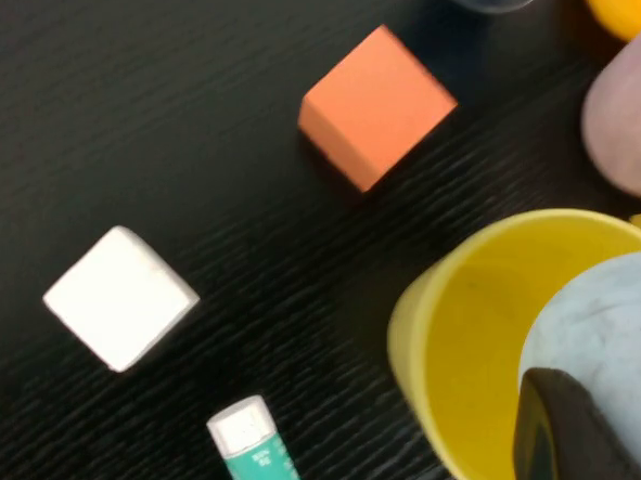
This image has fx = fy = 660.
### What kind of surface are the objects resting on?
They are on a dark surface with a wood-grain look.

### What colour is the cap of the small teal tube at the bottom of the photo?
The cap is white.

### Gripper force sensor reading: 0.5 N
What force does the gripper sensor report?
0.5 N

### Hey, which is nearer the camera, the point at <582, 29> or the orange cube @ <376, 105>?
the orange cube @ <376, 105>

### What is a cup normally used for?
A cup is normally used for holding drinks.

